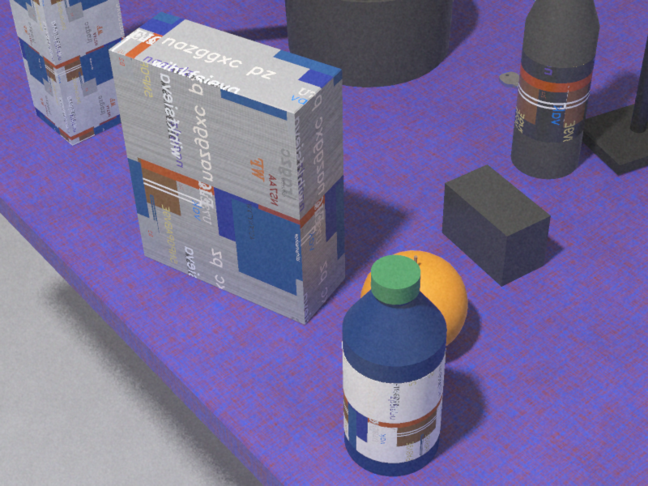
Query: Is the block at (495, 224) farther from the camera than the bottle at (393, 372)?
Result: Yes.
Query: Is the box at (235, 161) farther from the camera than the key at (509, 79)?
Result: No.
Query: Is the surface at (347, 28) farther from the camera than the surface at (545, 285)?
Result: Yes.
Query: Is the surface at (499, 274) farther from the camera than the surface at (22, 417)?
Result: No.
Query: Is the surface at (529, 120) farther from the camera than the surface at (313, 183)?
Result: Yes.
Query: What is the distance between the camera and the surface at (252, 249)? (Unit: cm)
Result: Maybe 84.9 centimeters.
